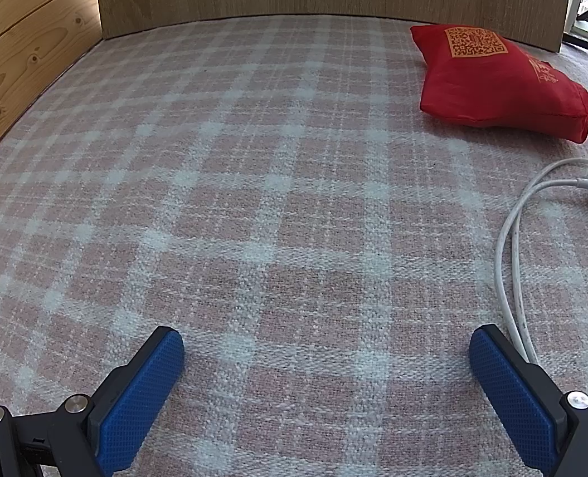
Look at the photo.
Which is at less depth: the surface at <209, 397> or the surface at <174, 237>?

Pretty sure it's the surface at <209, 397>.

Find the distance between the surface at <61, 303> and the camera. I need it in m.

Roughly 0.126 metres from the viewpoint.

Does the surface at <480, 201> fall at a range of less than 0.31 metres from the camera? Reply YES or NO.

YES

